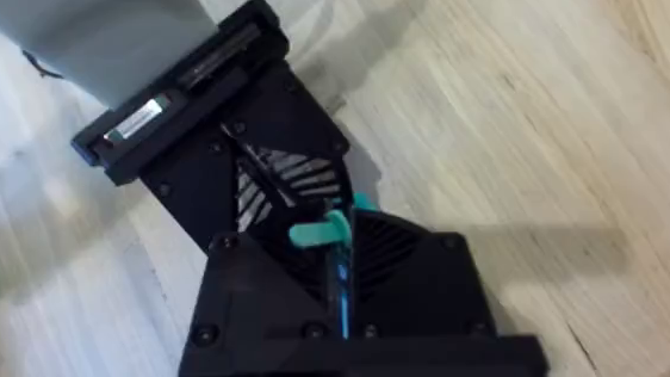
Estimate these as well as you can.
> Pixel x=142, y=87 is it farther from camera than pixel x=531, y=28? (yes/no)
No
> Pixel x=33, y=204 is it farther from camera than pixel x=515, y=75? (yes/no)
Yes
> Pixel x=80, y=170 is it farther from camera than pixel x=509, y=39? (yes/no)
Yes
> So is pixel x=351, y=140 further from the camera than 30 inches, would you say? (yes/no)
No
